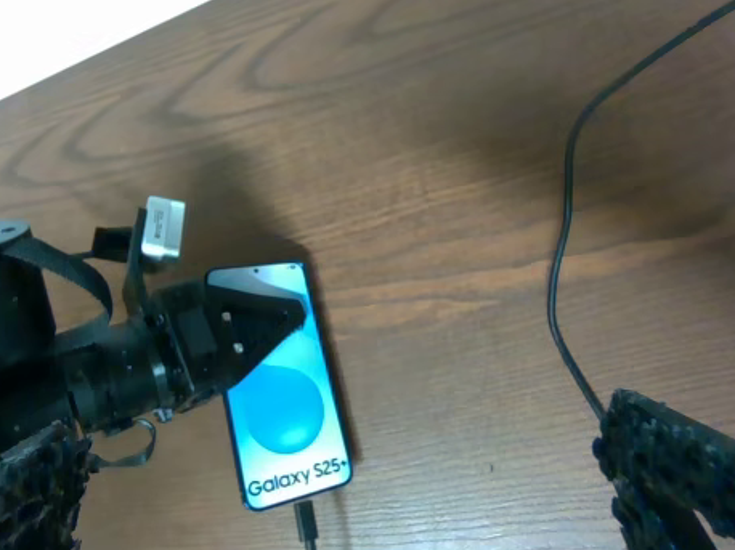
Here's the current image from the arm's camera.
Which way, and how far, should the hand shift sideways to be centered on the phone? Write numbers in words. two centimetres left
How far ahead, along the approach direction, is the phone from the gripper fingers? Write numbers in words. nineteen centimetres
